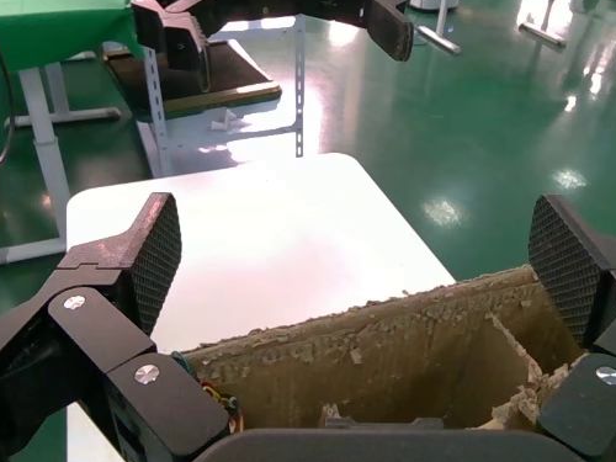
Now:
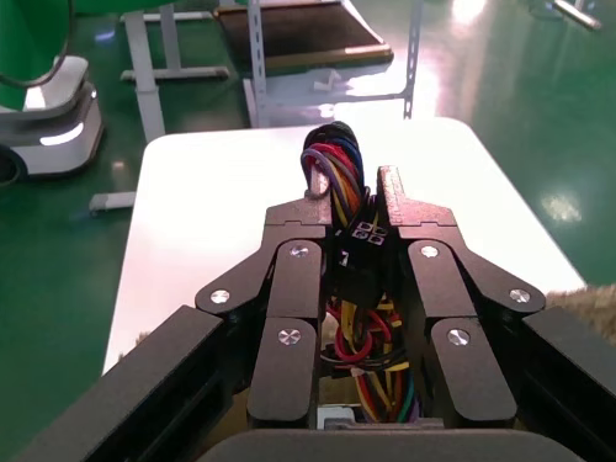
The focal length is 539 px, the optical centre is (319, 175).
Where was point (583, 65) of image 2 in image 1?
[448, 86]
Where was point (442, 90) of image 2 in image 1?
[327, 117]
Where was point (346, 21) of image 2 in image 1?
[235, 61]
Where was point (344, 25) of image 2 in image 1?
[233, 65]
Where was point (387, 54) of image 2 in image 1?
[276, 91]
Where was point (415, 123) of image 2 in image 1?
[309, 159]
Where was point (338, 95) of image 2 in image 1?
[234, 133]
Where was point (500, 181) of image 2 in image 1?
[384, 204]
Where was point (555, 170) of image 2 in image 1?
[432, 181]
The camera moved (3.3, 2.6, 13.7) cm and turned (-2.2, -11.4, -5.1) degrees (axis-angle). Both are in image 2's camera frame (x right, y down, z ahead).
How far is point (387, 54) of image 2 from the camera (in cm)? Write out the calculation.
Same point in image 1: (276, 91)
Lens distortion: small
Without the rotation = (276, 91) rotated by (2.2, 11.4, 5.1) degrees = (392, 70)
Disparity in y = 70 - 54 = 16 px
Pixels from centre = 70 - 175 = -105 px
Depth = (focal length * move down - pixels from centre * move ahead) / disparity = (539 * 2.6 - (-105) * 13.7) / 16 = (1401.4 - (-1438.5)) / 16 = 2839.9 / 16 = 177.5 cm
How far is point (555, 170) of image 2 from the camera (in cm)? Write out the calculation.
Same point in image 1: (432, 181)
Lens distortion: small
Without the rotation = (432, 181) rotated by (2.2, 11.4, 5.1) degrees = (550, 176)
Disparity in y = 176 - 170 = 6 px, too small to triangulate
Estimated depth: about 215.5 cm
